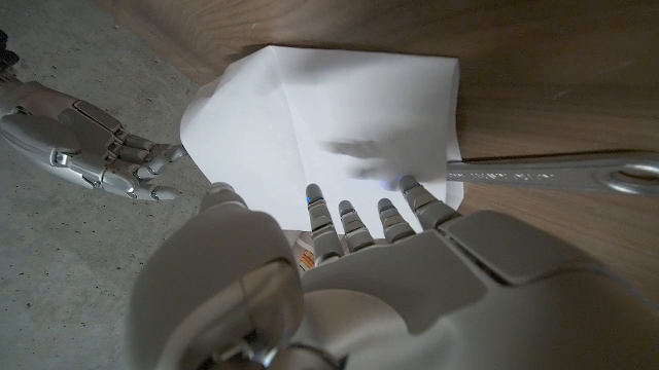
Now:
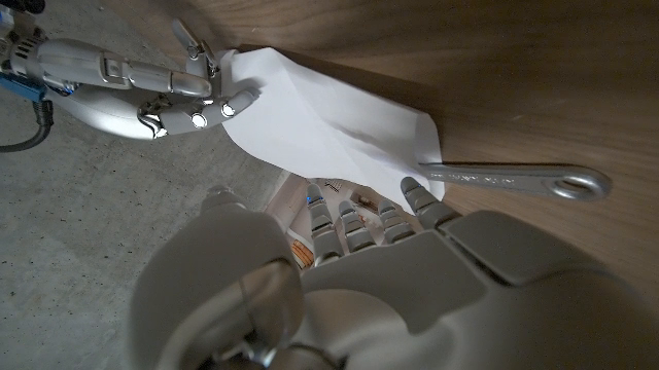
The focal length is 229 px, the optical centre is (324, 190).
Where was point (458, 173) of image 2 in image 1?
[482, 170]
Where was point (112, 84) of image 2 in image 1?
moved
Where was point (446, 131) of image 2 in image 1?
[467, 121]
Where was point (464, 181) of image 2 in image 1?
[489, 180]
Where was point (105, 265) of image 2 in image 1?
[117, 277]
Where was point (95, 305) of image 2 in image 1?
[107, 317]
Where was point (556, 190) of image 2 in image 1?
[612, 184]
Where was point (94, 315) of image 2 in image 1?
[106, 326]
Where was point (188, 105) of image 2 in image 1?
moved
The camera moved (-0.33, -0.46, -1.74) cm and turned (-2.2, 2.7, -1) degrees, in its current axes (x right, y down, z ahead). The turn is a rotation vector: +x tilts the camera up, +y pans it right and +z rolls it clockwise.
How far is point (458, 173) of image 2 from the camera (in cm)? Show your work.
In image 1: (482, 170)
Lens distortion: small
Corrected for the turn = (482, 170) rotated by (2.2, -2.7, 1) degrees = (468, 164)
Shift in x = 468 − 458 = 10 px
Pixels from centre = 468 − 324 = 144 px
Depth = (focal length × move right − pixels from centre × move ahead) / shift = (229 × (-0.33) − 144 × (-1.74)) / 10 = (-75.57 − (-250.56)) / 10 = 174.99 / 10 = 17.5 cm
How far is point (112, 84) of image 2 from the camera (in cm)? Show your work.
In image 1: it moved, so can't triangulate
Depth by eye ≈ 19.2 cm
